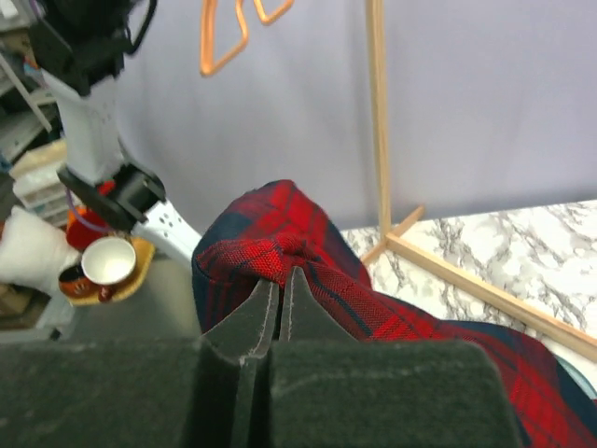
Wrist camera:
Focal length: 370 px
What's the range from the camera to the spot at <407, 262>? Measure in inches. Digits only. 31.0
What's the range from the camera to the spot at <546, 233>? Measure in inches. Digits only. 30.3
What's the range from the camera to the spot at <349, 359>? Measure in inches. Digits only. 1.3
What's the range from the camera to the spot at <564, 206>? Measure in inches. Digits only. 32.0
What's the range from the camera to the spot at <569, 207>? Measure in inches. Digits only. 32.0
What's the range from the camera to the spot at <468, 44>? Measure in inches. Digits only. 24.8
